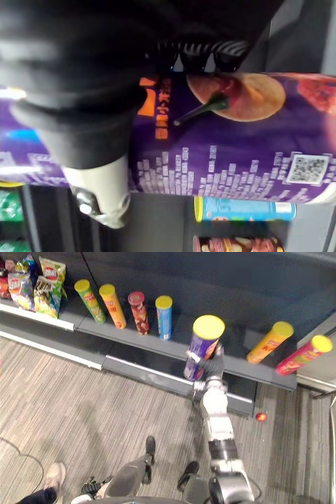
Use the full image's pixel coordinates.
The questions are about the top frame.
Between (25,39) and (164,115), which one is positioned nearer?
(25,39)

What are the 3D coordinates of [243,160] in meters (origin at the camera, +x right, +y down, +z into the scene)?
(0.038, 0.013, 0.077)

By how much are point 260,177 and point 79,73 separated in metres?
0.089

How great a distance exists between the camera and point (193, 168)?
8.0 cm

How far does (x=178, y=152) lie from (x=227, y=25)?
0.057 metres

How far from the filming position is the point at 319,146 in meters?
0.074

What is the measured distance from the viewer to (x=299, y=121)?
2.97 inches

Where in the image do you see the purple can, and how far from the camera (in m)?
[237, 137], 0.076 m

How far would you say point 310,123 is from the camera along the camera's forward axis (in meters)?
0.075

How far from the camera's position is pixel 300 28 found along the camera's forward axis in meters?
0.323

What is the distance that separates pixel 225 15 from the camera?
57 mm

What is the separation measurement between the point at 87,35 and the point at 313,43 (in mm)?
421

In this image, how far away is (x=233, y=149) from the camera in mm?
76

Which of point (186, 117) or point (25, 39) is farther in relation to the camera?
point (186, 117)

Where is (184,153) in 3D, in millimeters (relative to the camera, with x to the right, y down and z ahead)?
(10, 10, 78)

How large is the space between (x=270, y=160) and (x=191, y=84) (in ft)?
0.176

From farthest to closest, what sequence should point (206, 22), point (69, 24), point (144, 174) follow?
point (144, 174) > point (206, 22) > point (69, 24)

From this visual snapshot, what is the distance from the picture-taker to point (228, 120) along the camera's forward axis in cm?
7.7
